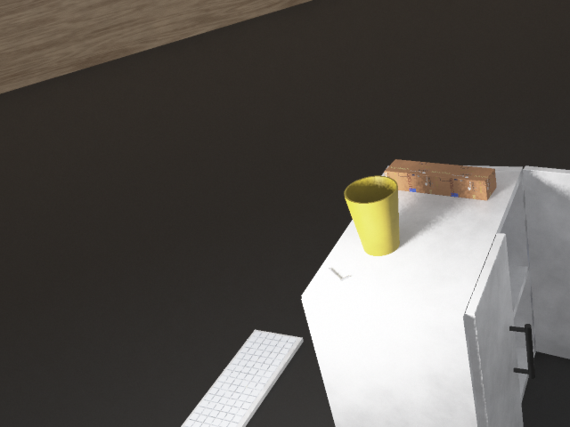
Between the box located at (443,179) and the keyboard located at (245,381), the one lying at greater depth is the keyboard.
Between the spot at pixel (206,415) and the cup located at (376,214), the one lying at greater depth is the spot at pixel (206,415).
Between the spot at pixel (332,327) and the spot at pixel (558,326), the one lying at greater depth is the spot at pixel (558,326).
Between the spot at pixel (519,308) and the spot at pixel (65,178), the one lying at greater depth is the spot at pixel (65,178).
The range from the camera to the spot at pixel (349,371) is 1.21 m.
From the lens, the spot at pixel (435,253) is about 1.19 m away.
